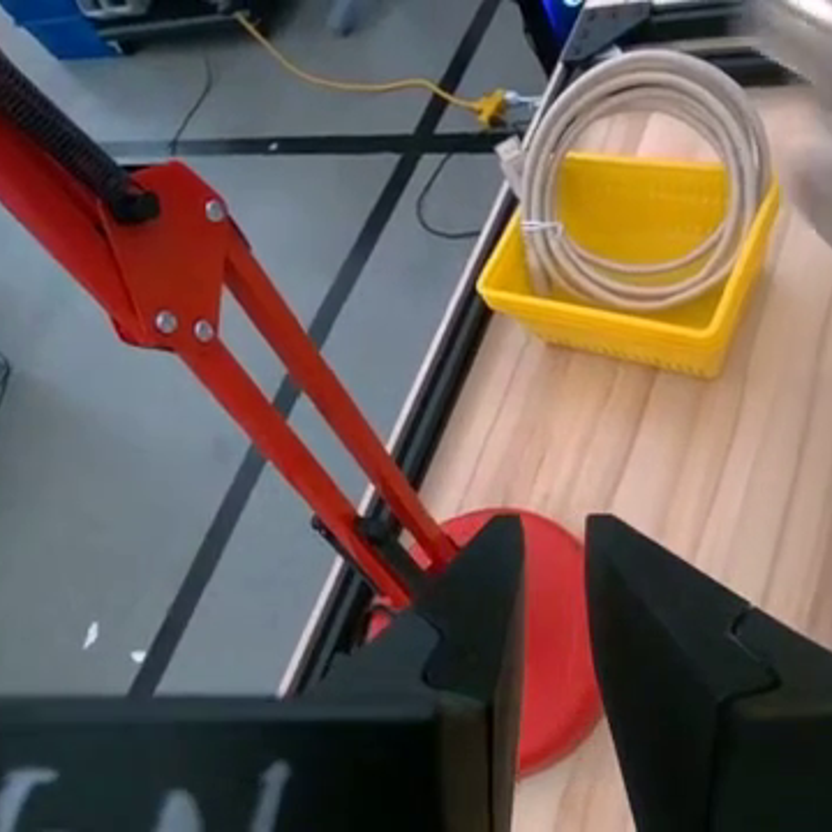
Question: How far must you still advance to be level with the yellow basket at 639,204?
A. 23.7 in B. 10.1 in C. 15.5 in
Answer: C.

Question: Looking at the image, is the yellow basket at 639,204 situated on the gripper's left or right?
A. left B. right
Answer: B.

